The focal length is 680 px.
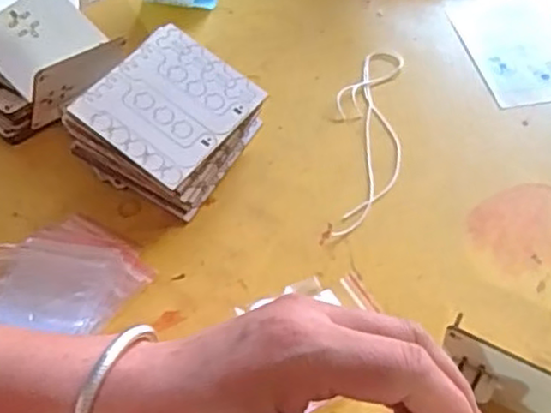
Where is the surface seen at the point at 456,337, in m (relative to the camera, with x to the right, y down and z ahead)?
(0.091, 0.066, 0.339)

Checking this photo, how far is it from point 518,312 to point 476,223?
74mm

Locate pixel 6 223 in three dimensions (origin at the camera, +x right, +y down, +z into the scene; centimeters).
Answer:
(-18.3, 1.1, 49.1)

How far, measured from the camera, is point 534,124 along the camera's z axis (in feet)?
1.74

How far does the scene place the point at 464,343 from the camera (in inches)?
13.39

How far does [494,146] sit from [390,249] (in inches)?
5.20

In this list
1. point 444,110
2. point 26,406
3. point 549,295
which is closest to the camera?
point 26,406

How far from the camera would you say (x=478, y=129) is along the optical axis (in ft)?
1.74

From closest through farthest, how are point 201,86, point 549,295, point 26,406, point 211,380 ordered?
1. point 211,380
2. point 26,406
3. point 549,295
4. point 201,86

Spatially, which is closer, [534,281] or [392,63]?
[534,281]

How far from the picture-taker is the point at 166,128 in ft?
1.52

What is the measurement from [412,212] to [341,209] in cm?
5.0

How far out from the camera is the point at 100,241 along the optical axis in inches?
18.08

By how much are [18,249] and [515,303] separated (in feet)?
1.06

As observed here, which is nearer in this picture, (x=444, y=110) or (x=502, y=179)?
(x=502, y=179)

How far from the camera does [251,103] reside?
0.48m

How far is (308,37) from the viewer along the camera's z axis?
24.17 inches

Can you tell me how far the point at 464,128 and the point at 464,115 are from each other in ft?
0.05

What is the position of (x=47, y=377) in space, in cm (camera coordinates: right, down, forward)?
(-9.2, 6.9, 29.0)

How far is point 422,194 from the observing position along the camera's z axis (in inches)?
19.17

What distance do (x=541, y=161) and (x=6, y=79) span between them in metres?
0.41

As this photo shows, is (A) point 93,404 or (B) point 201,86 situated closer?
(A) point 93,404

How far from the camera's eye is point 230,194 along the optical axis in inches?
19.48
